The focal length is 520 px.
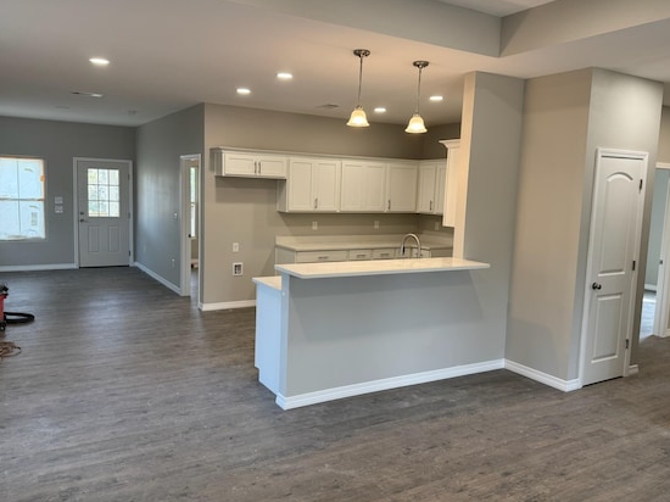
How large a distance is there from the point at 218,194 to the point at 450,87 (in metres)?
3.17

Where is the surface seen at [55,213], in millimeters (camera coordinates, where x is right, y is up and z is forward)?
(-5126, 682, 9484)

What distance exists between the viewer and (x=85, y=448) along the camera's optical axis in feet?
10.5

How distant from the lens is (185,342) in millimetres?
5411

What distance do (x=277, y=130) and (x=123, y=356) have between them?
356 centimetres

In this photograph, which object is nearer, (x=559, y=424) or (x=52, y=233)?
(x=559, y=424)

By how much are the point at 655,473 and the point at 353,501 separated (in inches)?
74.2

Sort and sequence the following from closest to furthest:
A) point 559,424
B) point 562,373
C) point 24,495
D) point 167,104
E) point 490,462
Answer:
point 24,495 < point 490,462 < point 559,424 < point 562,373 < point 167,104

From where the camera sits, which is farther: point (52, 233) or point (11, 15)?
point (52, 233)

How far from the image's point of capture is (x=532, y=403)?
4.13 metres

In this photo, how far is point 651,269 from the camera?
911cm

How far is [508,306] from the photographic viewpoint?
4.89 metres

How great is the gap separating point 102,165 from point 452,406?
8.31 metres

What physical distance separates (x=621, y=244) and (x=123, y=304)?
5.97 metres

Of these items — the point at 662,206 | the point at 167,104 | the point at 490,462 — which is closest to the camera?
the point at 490,462

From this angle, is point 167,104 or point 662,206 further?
point 662,206

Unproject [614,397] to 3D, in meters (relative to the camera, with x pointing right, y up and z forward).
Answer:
(2.32, -1.22, 4.32)

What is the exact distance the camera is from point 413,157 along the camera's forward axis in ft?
26.9

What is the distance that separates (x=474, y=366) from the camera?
4784mm

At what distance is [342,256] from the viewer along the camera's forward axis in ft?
23.4

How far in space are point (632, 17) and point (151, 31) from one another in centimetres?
303

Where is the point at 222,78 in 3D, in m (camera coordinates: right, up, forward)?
(-1.09, 1.67, 5.01)

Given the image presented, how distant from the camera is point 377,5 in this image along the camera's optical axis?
3.31m
